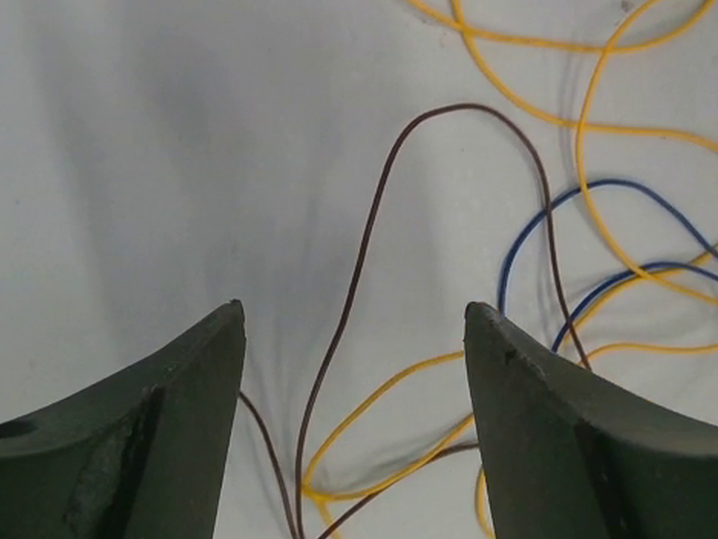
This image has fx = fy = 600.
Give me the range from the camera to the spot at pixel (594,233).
~209 millimetres.
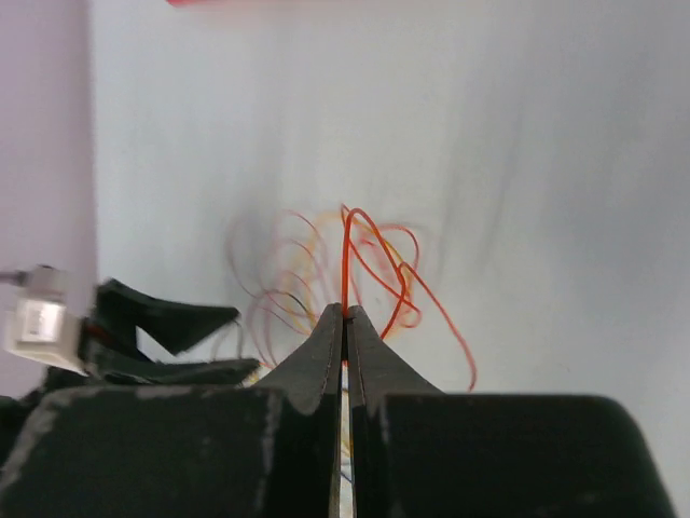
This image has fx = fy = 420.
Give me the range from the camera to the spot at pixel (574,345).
~261 millimetres.
